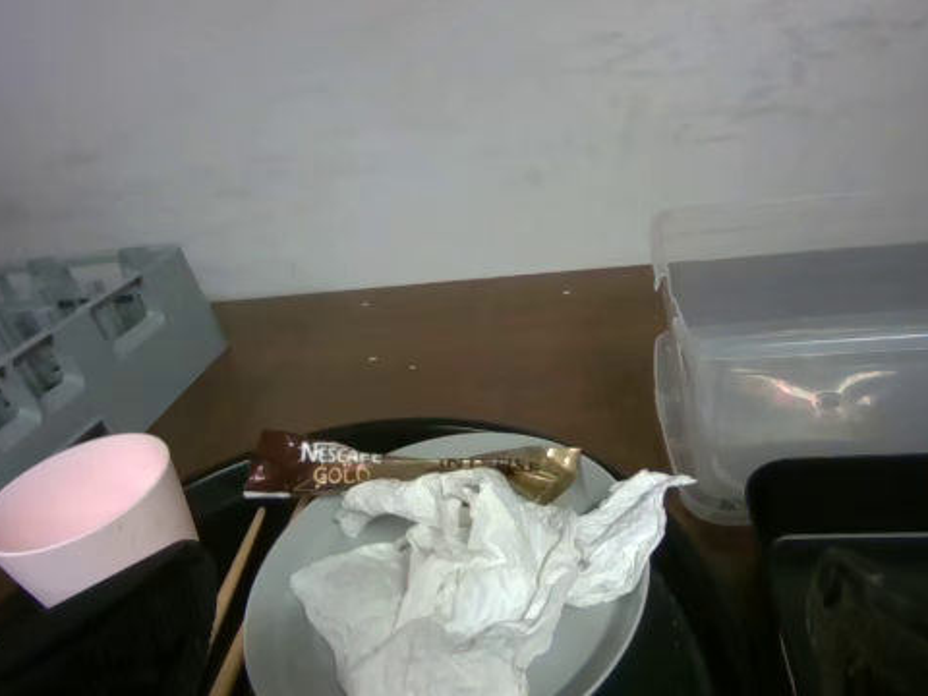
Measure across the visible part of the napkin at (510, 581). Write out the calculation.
Real span ≈ 17.2 cm
Opposite edges: (290, 581), (644, 581)
Span in the image = 644 − 290 = 354 px
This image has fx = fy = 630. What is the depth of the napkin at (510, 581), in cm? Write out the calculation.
Depth = focal length × real span / span in the image = 630 × 17.2 / 354 = 30.6 cm
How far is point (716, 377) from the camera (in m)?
0.276
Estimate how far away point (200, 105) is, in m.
0.594
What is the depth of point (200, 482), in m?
0.380
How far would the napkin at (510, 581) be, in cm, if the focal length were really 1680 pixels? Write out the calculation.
Depth = focal length × real span / span in the image = 1680 × 17.2 / 354 = 81.6 cm
